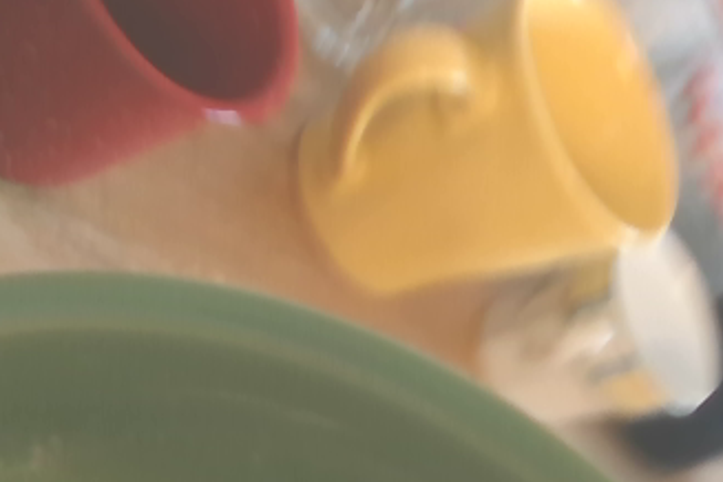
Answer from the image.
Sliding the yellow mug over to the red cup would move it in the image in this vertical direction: up.
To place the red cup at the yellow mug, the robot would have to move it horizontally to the right in the image.
